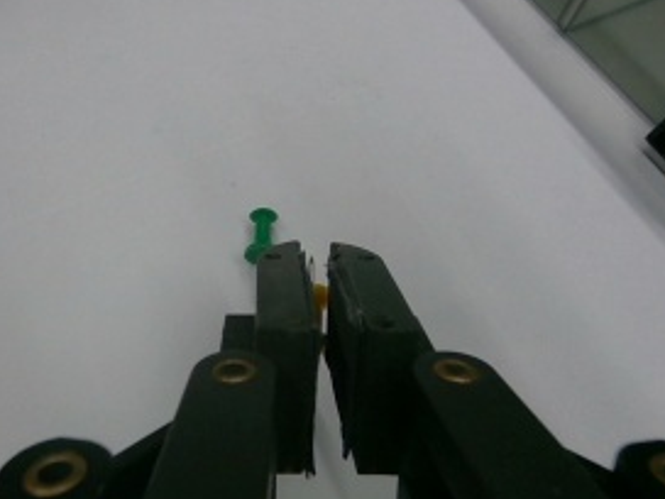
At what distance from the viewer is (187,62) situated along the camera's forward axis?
0.16m

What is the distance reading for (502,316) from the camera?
138 mm

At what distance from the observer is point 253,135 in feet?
0.51

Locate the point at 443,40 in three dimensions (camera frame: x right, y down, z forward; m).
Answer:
(0.035, -0.068, 0.178)

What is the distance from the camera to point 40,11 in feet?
0.55

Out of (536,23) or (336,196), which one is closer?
(336,196)

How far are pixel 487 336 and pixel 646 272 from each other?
0.156ft

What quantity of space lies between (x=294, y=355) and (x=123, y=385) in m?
0.06

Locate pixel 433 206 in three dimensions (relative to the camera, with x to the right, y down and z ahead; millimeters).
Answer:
(27, -12, 150)

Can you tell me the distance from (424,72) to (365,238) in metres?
0.06

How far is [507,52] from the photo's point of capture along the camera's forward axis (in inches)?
7.02

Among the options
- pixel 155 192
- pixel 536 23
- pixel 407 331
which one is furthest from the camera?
pixel 536 23

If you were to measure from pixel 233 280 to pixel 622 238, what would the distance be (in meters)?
0.10

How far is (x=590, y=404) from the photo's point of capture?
0.13m

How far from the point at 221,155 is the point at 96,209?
0.04m

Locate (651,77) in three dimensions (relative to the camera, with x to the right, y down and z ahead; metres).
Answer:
(0.091, -0.049, 0.164)

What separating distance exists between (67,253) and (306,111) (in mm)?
80

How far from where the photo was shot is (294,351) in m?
0.08

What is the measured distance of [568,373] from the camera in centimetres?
13.3

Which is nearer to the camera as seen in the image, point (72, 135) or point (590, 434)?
point (590, 434)

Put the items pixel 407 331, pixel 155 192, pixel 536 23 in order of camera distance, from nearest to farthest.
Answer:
1. pixel 407 331
2. pixel 155 192
3. pixel 536 23

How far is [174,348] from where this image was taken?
0.12m
